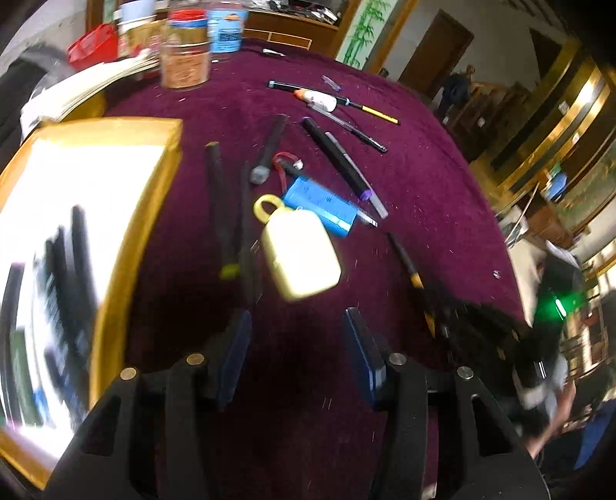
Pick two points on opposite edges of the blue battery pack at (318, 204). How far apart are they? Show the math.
Actual span ≈ 6.4 cm
Edge pixels: (289, 187), (352, 224)
Span in the image = √((352 − 289)² + (224 − 187)²) = 73 px
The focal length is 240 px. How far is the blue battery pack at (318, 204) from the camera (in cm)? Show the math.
Depth = focal length × actual span / span in the image = 240 × 6.4 / 73 = 21.0 cm
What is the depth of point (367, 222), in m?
0.233
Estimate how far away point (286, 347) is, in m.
0.154
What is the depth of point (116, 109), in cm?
22.0
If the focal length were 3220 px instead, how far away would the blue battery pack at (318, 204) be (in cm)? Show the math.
Depth = focal length × actual span / span in the image = 3220 × 6.4 / 73 = 282.3 cm
